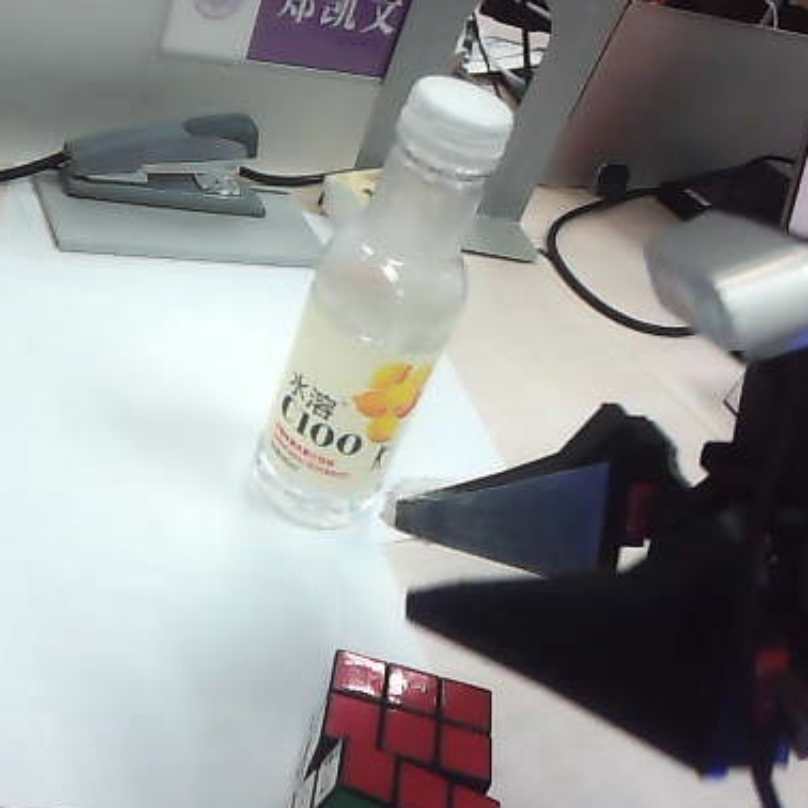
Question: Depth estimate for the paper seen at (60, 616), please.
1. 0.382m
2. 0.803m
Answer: 1

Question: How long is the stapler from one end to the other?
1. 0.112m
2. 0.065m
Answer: 1

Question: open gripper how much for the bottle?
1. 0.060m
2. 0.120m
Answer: 1

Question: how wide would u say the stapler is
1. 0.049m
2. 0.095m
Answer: 1

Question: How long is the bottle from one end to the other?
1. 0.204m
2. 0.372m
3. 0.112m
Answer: 1

